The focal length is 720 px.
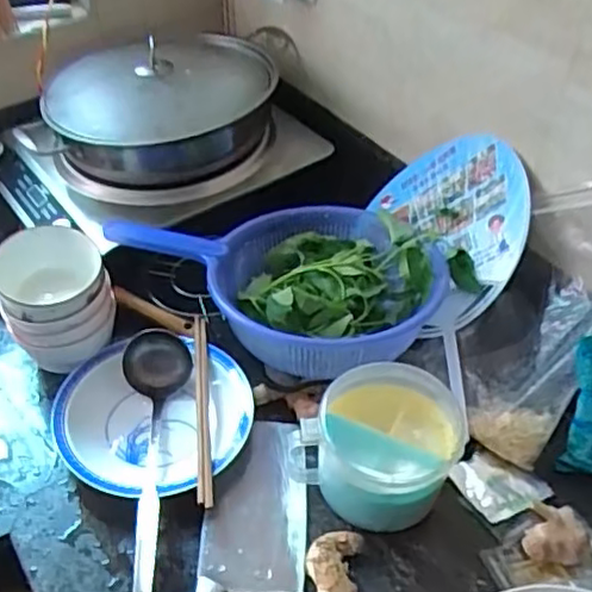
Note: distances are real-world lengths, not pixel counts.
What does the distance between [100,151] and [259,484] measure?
43.9 centimetres

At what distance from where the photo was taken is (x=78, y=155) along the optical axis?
874 mm

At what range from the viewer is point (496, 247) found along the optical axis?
770 millimetres

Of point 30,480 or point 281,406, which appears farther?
point 281,406

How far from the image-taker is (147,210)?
0.875m

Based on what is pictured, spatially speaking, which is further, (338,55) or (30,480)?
(338,55)

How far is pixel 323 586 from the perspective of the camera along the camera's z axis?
588 millimetres

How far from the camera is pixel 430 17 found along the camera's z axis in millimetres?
909

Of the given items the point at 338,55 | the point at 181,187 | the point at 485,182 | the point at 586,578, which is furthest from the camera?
the point at 338,55

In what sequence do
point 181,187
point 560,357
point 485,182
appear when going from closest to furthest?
point 560,357 → point 485,182 → point 181,187

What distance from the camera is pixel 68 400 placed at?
0.749 meters

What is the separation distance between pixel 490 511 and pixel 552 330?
0.196 metres

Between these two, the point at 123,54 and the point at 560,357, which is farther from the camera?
the point at 123,54

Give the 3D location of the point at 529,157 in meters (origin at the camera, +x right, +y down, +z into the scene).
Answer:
(0.220, -0.129, 0.746)

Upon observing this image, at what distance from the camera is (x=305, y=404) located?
73.9 cm

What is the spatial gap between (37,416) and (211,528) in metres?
0.241

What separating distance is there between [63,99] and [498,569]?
73.3 cm

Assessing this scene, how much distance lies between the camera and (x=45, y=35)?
96.2 centimetres

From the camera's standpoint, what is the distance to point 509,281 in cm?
74.8

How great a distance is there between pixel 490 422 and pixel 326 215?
29.7 cm

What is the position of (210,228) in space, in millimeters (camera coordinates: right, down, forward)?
(-103, -80, 862)

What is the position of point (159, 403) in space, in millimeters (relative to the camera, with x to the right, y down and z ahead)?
(-147, 115, 753)

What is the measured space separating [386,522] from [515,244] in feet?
0.985
